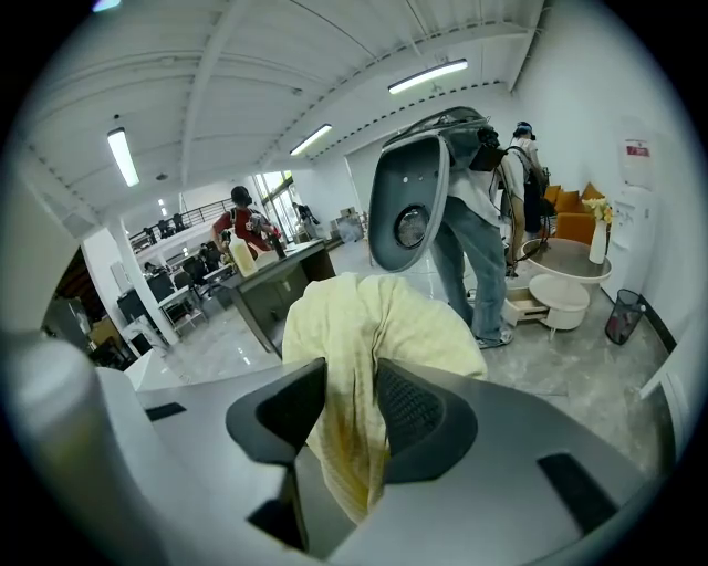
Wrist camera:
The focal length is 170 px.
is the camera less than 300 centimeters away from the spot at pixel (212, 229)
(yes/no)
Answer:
yes
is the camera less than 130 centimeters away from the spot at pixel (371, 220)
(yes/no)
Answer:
yes
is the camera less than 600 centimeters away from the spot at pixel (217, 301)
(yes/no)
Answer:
yes
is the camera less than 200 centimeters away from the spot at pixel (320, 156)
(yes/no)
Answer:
no
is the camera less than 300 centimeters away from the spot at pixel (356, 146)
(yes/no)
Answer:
no
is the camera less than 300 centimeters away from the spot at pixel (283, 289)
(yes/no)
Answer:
yes
